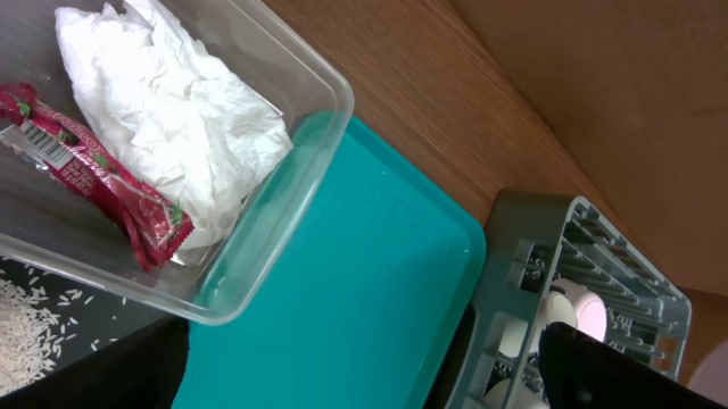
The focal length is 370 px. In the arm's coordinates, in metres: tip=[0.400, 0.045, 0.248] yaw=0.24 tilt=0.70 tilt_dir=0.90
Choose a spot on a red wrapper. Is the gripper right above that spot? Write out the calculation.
Red wrapper: pixel (155, 223)
Where the gripper would land: (200, 233)
Offset right in the picture ≈ -0.032 m
Offset up in the picture ≈ 0.011 m
Picture right, in the arm's axes = (cos(yaw), sin(yaw)) = (cos(0.24), sin(0.24)) = (0.971, 0.238)
Picture up, in the arm's axes = (-sin(yaw), cos(yaw)) = (-0.238, 0.971)
Move = offset right · picture right + offset up · picture up = -0.032 · (0.971, 0.238) + 0.011 · (-0.238, 0.971) = (-0.034, 0.003) m
Goal = tip + move = (0.400, 0.045) + (-0.034, 0.003) = (0.366, 0.048) m
Distance to move = √((-0.034)² + 0.003²) = 0.034 m
Lined up (within 0.02 m)? 0.034 ≥ 0.02, so no
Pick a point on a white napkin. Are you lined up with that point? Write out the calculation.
White napkin: pixel (183, 123)
Where the gripper would land: (200, 233)
Offset right in the picture ≈ -0.013 m
Offset up in the picture ≈ 0.083 m
Picture right, in the arm's axes = (cos(yaw), sin(yaw)) = (cos(0.24), sin(0.24)) = (0.971, 0.238)
Picture up, in the arm's axes = (-sin(yaw), cos(yaw)) = (-0.238, 0.971)
Move = offset right · picture right + offset up · picture up = -0.013 · (0.971, 0.238) + 0.083 · (-0.238, 0.971) = (-0.032, 0.077) m
Goal = tip + move = (0.400, 0.045) + (-0.032, 0.077) = (0.368, 0.122) m
Distance to move = √((-0.032)² + 0.077²) = 0.083 m
Lined up (within 0.02 m)? 0.083 ≥ 0.02, so no
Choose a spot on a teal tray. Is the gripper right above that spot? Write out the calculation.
Teal tray: pixel (334, 342)
Where the gripper would land: (200, 233)
Offset right in the picture ≈ 0.134 m
Offset up in the picture ≈ -0.126 m
Picture right, in the arm's axes = (cos(yaw), sin(yaw)) = (cos(0.24), sin(0.24)) = (0.971, 0.238)
Picture up, in the arm's axes = (-sin(yaw), cos(yaw)) = (-0.238, 0.971)
Move = offset right · picture right + offset up · picture up = 0.134 · (0.971, 0.238) + (-0.126) · (-0.238, 0.971) = (0.160, -0.090) m
Goal = tip + move = (0.400, 0.045) + (0.160, -0.090) = (0.560, -0.045) m
Distance to move = √(0.160² + (-0.090)²) = 0.184 m
Lined up (within 0.02 m)? 0.184 ≥ 0.02, so no
